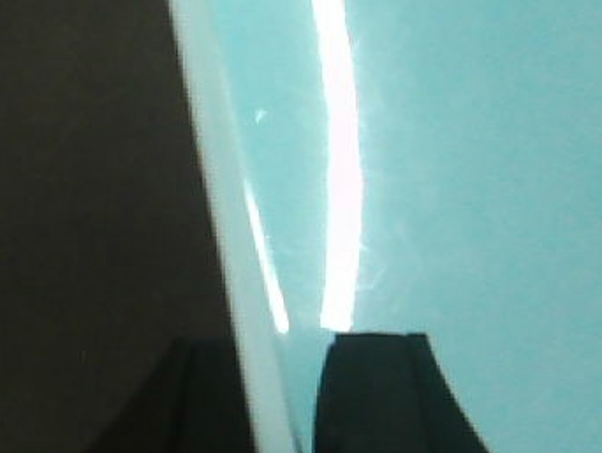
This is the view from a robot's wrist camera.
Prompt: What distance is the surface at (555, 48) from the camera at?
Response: 210 mm

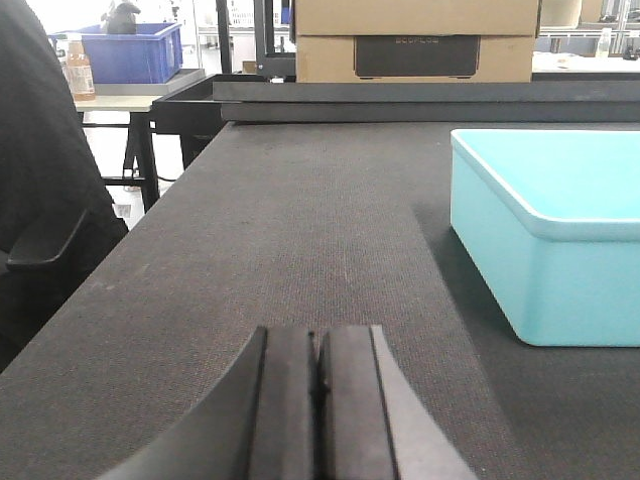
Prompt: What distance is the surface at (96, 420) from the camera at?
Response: 295 mm

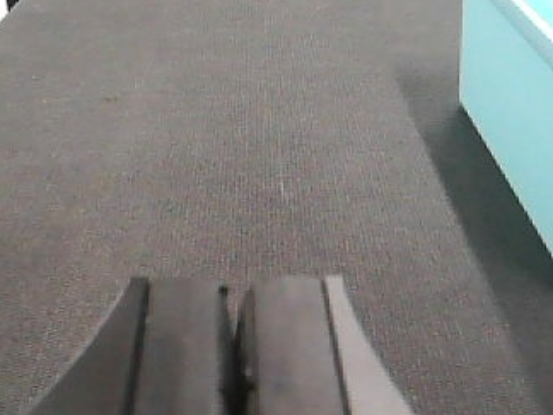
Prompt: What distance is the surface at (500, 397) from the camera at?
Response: 322 mm

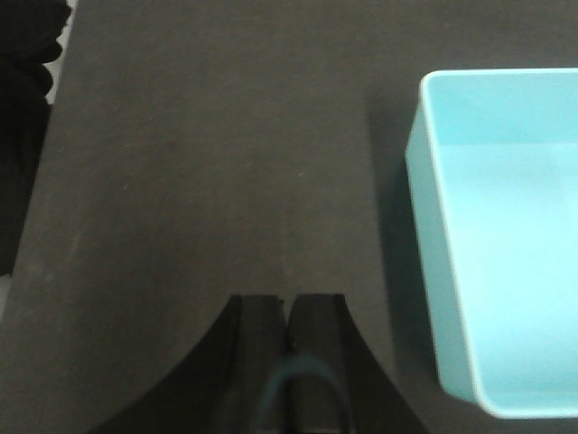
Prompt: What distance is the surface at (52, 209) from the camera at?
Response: 421 mm

